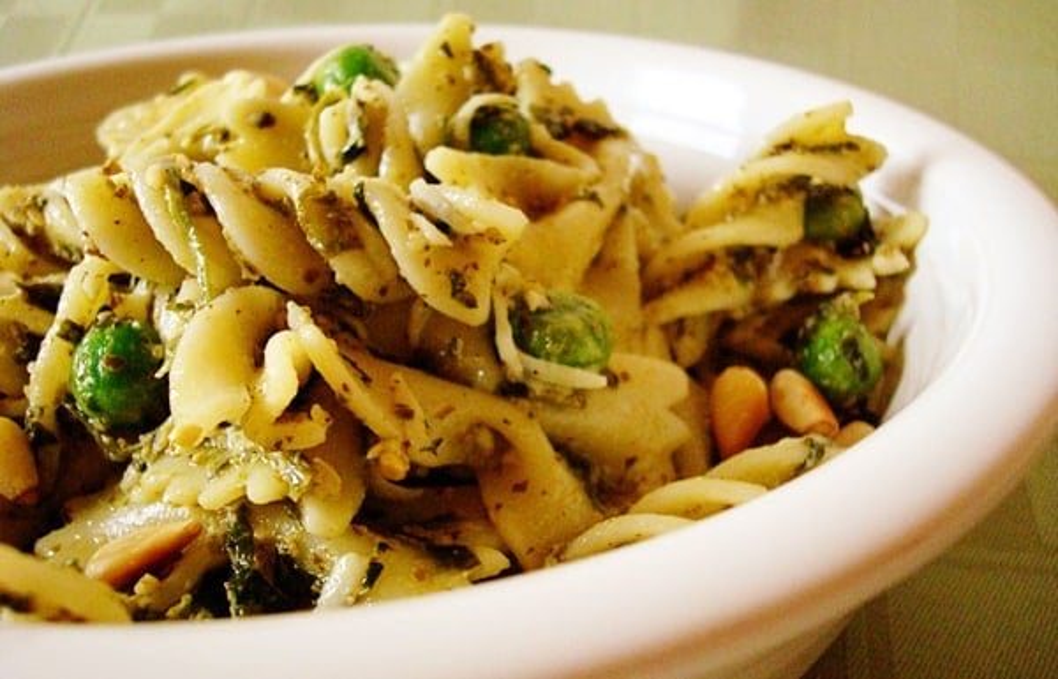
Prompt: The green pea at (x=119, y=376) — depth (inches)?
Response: 6.8 inches.

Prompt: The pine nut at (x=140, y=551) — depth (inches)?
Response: 6.6 inches.

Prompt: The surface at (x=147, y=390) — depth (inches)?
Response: 6.9 inches.

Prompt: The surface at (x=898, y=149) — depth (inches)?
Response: 8.5 inches.

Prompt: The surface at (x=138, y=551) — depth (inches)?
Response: 6.6 inches.

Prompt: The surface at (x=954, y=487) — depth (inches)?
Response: 5.9 inches.

